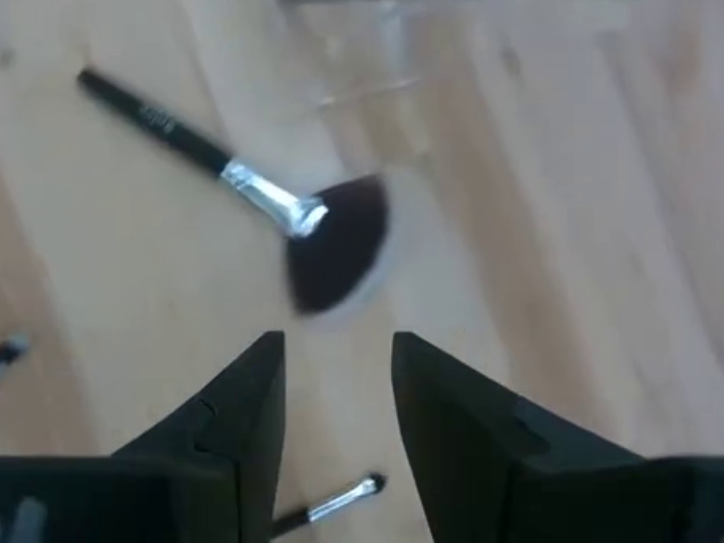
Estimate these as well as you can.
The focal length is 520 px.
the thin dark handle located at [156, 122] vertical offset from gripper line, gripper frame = up 3.4 centimeters
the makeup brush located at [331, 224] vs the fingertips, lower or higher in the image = higher
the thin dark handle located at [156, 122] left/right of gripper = left
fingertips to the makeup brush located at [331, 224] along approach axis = 12.9 centimeters
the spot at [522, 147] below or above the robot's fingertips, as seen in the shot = above
